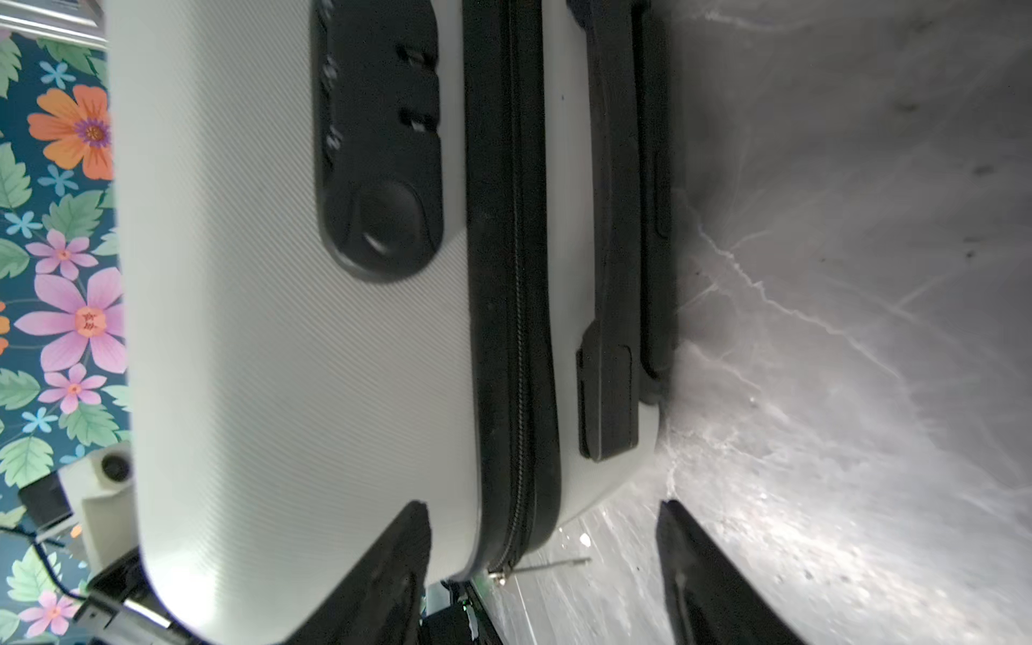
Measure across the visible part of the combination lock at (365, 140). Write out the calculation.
Actual size ≈ 3.5 cm
Opposite edges: (315, 142), (439, 138)
Apparent size = √((439 - 315)² + (142 - 138)²) = 124 px
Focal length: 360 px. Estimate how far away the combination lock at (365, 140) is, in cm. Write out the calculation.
Depth = focal length × actual size / apparent size = 360 × 3.5 / 124 = 10.2 cm
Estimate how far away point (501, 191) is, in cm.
12.4
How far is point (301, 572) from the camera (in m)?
0.11
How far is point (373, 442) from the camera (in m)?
0.12
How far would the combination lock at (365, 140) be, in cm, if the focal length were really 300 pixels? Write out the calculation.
Depth = focal length × actual size / apparent size = 300 × 3.5 / 124 = 8.5 cm
